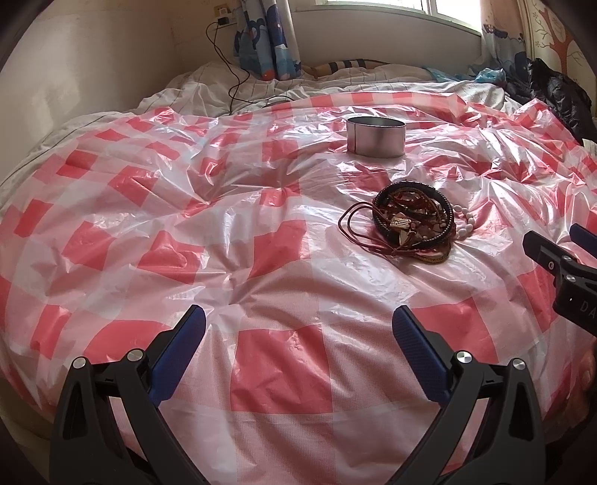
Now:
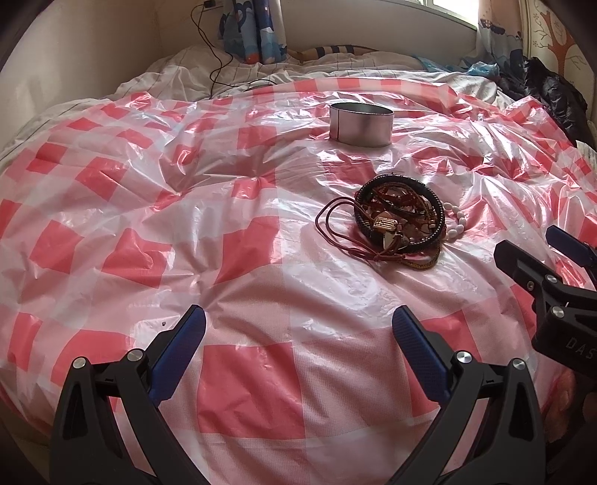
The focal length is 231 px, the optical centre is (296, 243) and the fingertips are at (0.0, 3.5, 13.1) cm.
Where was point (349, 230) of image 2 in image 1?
[368, 232]
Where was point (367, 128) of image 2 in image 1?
[382, 141]
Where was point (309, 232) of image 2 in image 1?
[333, 233]
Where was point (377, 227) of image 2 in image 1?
[393, 226]
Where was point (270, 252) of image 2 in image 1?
[299, 250]
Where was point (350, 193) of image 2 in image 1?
[369, 199]
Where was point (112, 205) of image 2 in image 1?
[143, 210]
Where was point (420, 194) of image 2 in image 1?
[432, 198]
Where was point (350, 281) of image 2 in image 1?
[371, 272]
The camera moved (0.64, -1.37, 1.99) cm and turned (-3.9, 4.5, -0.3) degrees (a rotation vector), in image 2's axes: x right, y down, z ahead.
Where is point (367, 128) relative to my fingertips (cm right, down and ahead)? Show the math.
Match in image 1: (382, 141)
Lens distortion: too large to triangulate
Depth by eye: about 27.8 cm
Right of the camera: about 9.7 cm
Down from the camera: about -15.7 cm
From the fingertips = (right, down, depth) - fingertips = (9.7, -15.7, 27.8) - (0.0, 3.5, 13.1) = (9.7, -19.2, 14.7) cm
Between the fingers? no
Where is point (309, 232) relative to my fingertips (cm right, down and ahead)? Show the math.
Match in image 1: (333, 233)
Lens distortion: small
Corrected for the turn = (333, 233) rotated by (3.9, -4.5, 0.3) degrees = (315, 217)
Parallax in y = 217 - 232 = -15 px
Pixels from centre = 217 - 243 = -26 px
Depth = (focal length * move down - pixels from centre * move ahead) / parallax = (231 * (-1.37) - (-26) * 1.99) / (-15) = (-316.47 - (-51.74)) / (-15) = -264.73 / (-15) = 17.6 cm
Right of the camera = (x - centre x) * depth / focal length = (309 - 296) * 17.6 / 231 = 1.0 cm
Down from the camera = (y - centre y) * depth / focal length = (232 - 243) * 17.6 / 231 = -0.8 cm
From the fingertips = (right, down, depth) - fingertips = (1.0, -0.8, 17.6) - (0.0, 3.5, 13.1) = (1.0, -4.3, 4.5) cm
Between the fingers? no
